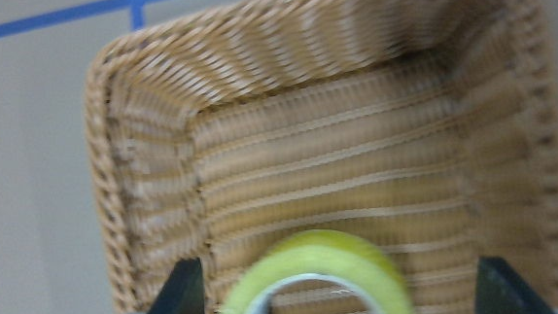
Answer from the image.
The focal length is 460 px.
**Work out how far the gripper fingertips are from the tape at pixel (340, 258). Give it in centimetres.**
9.2

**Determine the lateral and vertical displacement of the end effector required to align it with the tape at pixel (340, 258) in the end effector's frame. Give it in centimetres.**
right by 0.5, down by 3.4

